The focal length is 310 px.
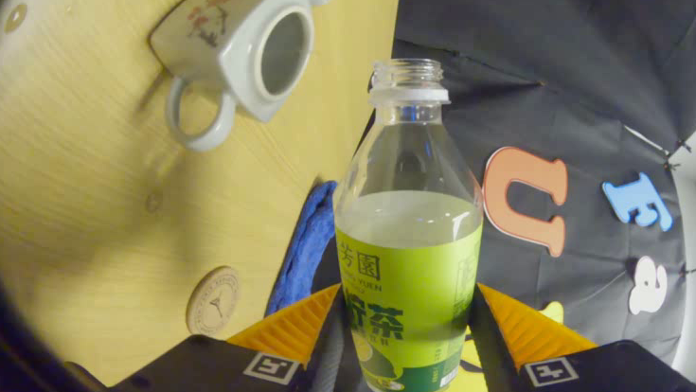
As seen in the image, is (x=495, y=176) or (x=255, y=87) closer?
(x=255, y=87)

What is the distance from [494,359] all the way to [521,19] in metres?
1.038

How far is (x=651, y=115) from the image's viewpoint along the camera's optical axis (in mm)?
750

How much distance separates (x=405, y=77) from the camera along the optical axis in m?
0.098

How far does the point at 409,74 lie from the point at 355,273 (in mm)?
84

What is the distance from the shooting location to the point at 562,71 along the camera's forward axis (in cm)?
75.4

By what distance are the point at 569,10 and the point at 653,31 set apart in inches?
19.97

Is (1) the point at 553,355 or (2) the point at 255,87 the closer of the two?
(1) the point at 553,355

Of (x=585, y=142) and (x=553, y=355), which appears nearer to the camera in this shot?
(x=553, y=355)

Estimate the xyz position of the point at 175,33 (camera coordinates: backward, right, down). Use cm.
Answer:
(-9.1, -7.5, -6.7)

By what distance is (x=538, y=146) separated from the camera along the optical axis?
31.12 inches

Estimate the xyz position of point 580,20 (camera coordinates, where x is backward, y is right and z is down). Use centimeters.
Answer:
(-64.6, 78.2, -68.3)

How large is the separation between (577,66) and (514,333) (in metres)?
1.089

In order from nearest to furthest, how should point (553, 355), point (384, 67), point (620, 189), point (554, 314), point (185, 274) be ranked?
point (553, 355)
point (384, 67)
point (185, 274)
point (554, 314)
point (620, 189)

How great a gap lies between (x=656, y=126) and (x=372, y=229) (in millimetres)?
1527

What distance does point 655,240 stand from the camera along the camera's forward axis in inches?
27.61

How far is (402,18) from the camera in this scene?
780 millimetres

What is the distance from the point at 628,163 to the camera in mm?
819

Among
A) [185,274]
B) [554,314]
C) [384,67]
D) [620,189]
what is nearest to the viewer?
[384,67]

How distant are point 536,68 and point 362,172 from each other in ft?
3.353

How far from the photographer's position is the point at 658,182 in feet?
2.650

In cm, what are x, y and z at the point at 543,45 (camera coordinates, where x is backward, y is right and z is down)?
(-70.7, 60.7, -54.0)

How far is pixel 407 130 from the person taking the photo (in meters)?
0.103
